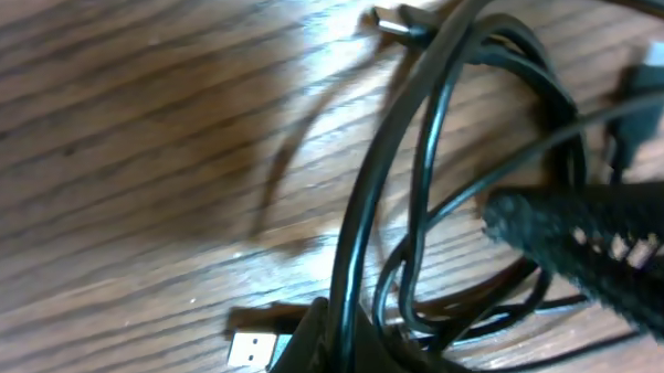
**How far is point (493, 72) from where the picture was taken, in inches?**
Roughly 4.0 inches from the viewpoint.

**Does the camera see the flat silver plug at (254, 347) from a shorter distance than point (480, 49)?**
No

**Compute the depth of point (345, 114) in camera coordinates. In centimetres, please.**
I'd say 9.7 centimetres.

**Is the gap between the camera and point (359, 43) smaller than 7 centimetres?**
No

